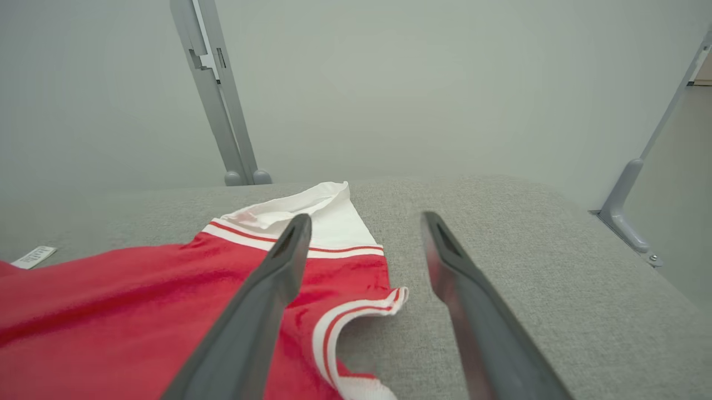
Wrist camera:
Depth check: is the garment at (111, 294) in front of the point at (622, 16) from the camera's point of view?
yes
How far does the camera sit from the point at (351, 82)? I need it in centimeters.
It's roughly 55.4 cm from the lens.
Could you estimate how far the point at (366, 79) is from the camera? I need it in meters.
0.552 m, roughly.
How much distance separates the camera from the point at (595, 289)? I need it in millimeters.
Roughly 215 mm from the viewpoint.
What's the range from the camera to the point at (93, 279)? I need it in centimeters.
The camera is 19.9 cm from the point at (93, 279).
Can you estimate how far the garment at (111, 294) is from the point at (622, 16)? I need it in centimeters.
The distance is about 85.8 cm.
